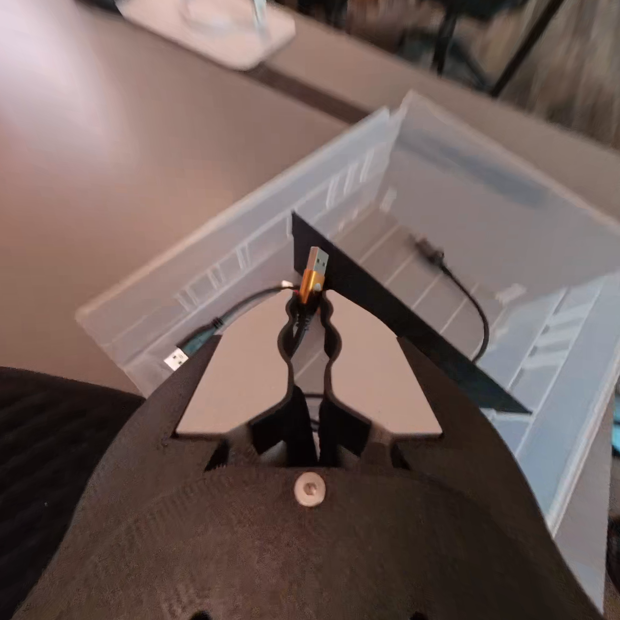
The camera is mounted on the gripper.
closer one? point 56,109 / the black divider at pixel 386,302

The black divider at pixel 386,302.

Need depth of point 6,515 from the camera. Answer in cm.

About 15.3 cm.

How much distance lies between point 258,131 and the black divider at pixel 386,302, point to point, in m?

About 0.285 m.

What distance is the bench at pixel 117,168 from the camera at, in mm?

About 279 mm.

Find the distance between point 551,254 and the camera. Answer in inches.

About 8.4 in.

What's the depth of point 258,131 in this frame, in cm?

About 32.2 cm.

